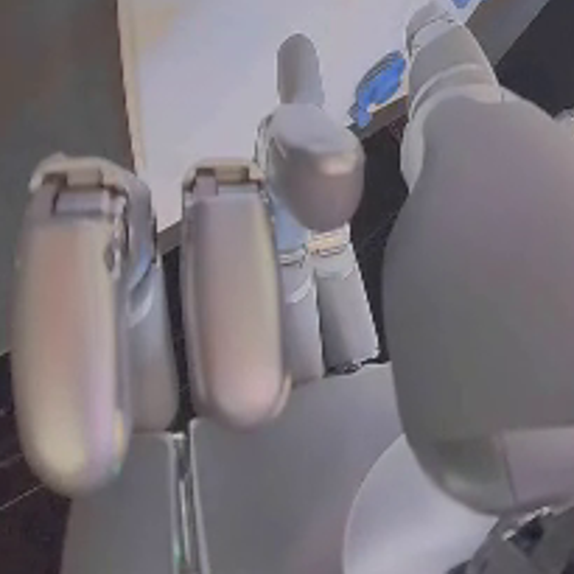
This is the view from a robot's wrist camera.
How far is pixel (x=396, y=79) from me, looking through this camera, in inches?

13.0 in

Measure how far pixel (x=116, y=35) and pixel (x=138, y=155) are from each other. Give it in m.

0.087 m

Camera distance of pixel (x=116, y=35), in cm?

14.7 cm

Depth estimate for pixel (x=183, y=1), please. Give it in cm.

15.0 cm

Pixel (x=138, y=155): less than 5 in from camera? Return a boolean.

false

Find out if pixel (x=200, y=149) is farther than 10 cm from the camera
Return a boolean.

true

